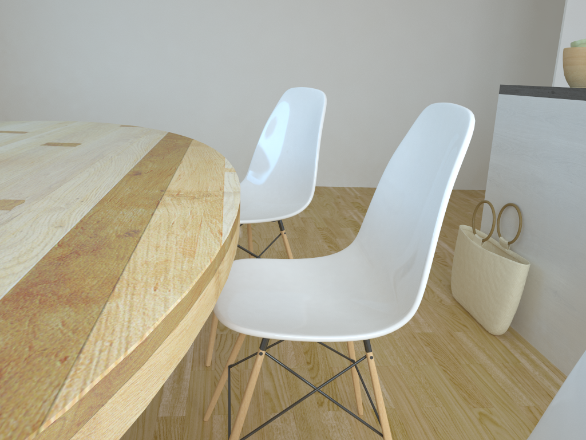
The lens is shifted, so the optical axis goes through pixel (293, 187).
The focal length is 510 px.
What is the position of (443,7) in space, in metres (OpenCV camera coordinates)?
(1.27, -1.52, 4.28)

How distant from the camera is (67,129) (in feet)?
5.55

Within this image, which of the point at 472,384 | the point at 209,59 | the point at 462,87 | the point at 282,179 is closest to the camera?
the point at 472,384

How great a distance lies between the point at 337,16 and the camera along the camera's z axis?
4185 millimetres

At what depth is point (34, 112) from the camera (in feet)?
13.3

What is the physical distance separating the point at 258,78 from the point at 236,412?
318 centimetres

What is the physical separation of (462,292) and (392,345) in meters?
0.49

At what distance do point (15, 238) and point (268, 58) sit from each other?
3.74 meters

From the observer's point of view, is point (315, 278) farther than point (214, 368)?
No

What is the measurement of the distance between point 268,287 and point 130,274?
0.68 metres

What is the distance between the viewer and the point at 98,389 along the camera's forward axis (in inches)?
14.0

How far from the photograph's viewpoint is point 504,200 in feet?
6.93

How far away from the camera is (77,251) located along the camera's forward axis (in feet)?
1.94

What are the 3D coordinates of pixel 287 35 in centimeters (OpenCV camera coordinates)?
(-4, -125, 417)

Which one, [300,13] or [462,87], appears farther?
[462,87]

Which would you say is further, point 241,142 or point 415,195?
point 241,142

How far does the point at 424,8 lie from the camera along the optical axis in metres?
4.26

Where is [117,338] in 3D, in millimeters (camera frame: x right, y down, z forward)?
(-142, 121, 408)

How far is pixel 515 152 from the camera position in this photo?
204cm

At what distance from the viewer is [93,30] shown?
398cm

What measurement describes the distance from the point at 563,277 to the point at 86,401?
176cm

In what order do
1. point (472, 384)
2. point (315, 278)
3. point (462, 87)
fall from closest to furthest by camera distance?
point (315, 278)
point (472, 384)
point (462, 87)

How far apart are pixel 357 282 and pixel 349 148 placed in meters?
3.29
